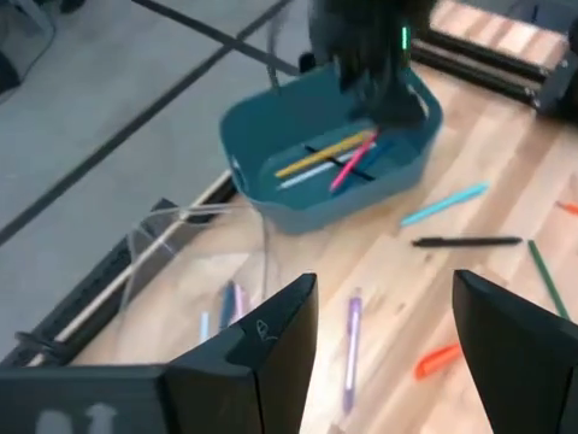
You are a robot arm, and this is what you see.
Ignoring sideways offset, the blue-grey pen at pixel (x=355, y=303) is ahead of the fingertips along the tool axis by 338 millimetres.
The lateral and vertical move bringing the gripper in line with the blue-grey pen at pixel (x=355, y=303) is 0 millimetres left and 215 millimetres down.
